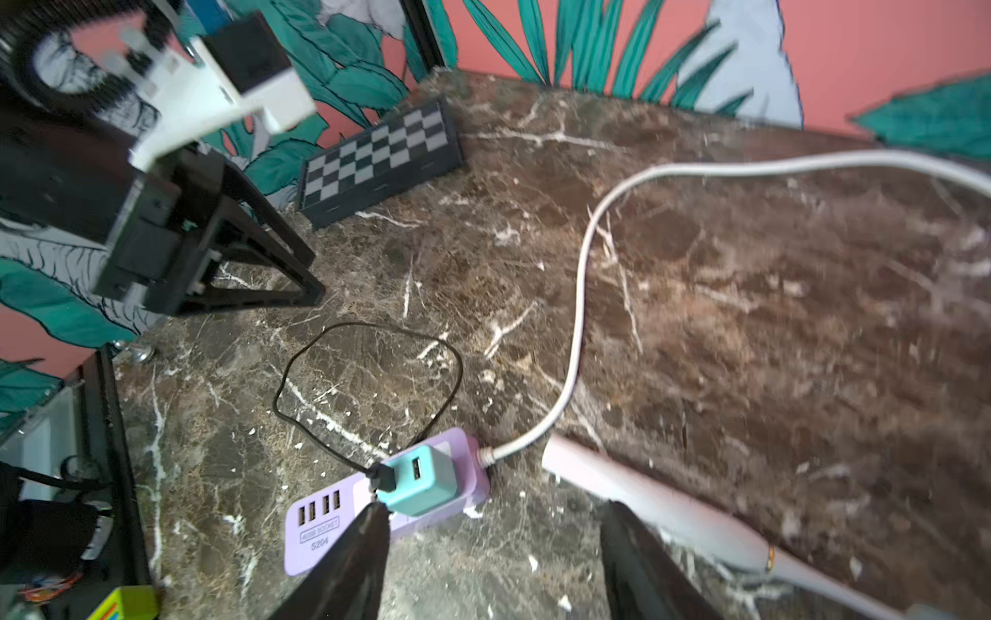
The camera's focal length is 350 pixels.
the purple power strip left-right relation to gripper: left
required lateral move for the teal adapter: left
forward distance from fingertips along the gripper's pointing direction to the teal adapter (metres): 0.090
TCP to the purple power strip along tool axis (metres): 0.106
